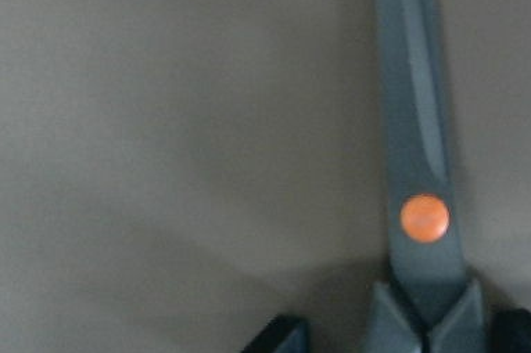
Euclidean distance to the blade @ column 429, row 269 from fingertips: 3 cm
